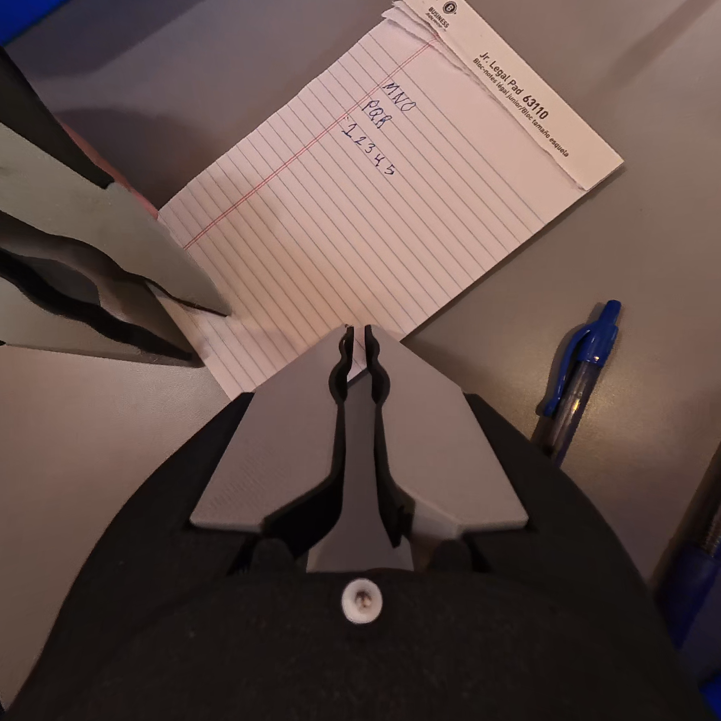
[request] Give me the range from the camera to the spot at pixel (567,467). Report lengths in cm.
[reply] Approximately 15.0 centimetres.
[request] Distance of the spot at pixel (423,140) from camera < 20 centimetres? Yes or no?
[reply] Yes
[request] Straight-line distance, the spot at pixel (567,467) to the spot at pixel (458,641), in cm?
[reply] Just about 12.9 centimetres.
[request] Given the spot at pixel (150,142) and the spot at pixel (458,641), return the one farther from the camera.
[reply] The spot at pixel (150,142) lies farther out.
[request] So which is further, the spot at pixel (599,496) or the spot at pixel (15,133)?
[reply] the spot at pixel (599,496)
[request] How far are the spot at pixel (15,133) and the spot at pixel (403,115) from each other, in cm?
[reply] Close to 14.8 centimetres.
[request] I need the actual distance from the spot at pixel (150,142) to the spot at pixel (423,140), not the on-screen one. Report lengths in cm.
[reply] Around 14.3 centimetres.
[request] How far is the spot at pixel (403,115) from me, looking through this camera, in cm?
[reply] 16.8 centimetres, roughly.
